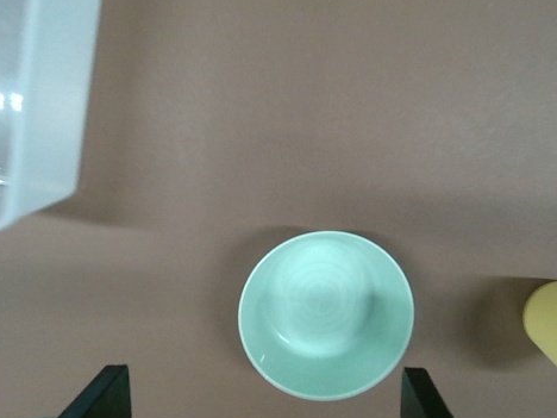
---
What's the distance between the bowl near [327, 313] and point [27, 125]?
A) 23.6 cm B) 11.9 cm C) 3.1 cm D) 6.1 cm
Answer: A) 23.6 cm
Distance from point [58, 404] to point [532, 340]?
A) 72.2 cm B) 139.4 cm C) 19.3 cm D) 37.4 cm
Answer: D) 37.4 cm
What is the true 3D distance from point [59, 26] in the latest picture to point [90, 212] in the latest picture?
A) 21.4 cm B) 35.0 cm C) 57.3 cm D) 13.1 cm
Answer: D) 13.1 cm
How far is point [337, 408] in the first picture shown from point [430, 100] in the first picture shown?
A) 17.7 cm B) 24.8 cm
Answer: B) 24.8 cm
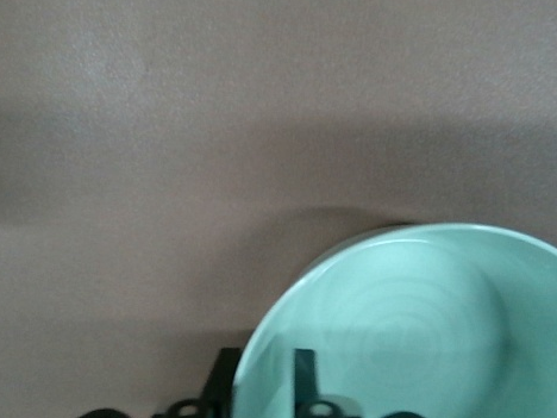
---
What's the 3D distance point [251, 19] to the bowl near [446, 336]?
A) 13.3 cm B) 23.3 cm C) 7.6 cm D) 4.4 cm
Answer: A) 13.3 cm
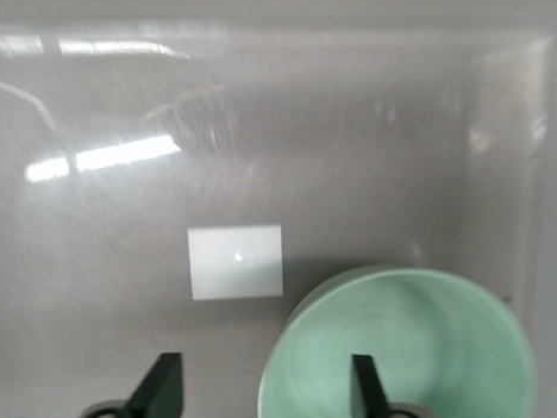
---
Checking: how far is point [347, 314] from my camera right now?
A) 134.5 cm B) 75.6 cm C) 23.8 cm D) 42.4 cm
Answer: C) 23.8 cm
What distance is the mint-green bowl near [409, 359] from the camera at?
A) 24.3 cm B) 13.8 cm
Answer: A) 24.3 cm
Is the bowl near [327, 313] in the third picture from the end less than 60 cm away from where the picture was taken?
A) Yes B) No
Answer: A) Yes
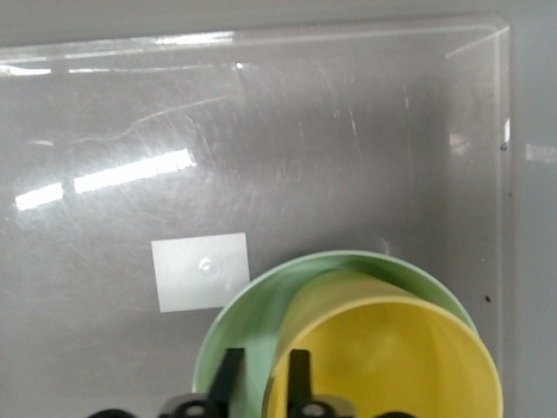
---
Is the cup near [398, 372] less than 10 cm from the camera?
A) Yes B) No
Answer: B) No
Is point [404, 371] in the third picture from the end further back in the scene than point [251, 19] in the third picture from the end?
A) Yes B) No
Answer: A) Yes
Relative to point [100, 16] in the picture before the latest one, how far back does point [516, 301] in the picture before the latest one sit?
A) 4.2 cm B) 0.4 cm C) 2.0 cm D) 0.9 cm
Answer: A) 4.2 cm
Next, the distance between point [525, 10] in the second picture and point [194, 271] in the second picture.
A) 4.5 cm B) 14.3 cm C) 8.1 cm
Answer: B) 14.3 cm
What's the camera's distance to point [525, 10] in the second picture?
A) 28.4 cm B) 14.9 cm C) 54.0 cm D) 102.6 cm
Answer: B) 14.9 cm
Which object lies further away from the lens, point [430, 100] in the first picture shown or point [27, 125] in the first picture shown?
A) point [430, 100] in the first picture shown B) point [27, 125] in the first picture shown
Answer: A) point [430, 100] in the first picture shown
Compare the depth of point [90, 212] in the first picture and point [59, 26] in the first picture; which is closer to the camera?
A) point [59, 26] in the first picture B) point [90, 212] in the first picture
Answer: A) point [59, 26] in the first picture
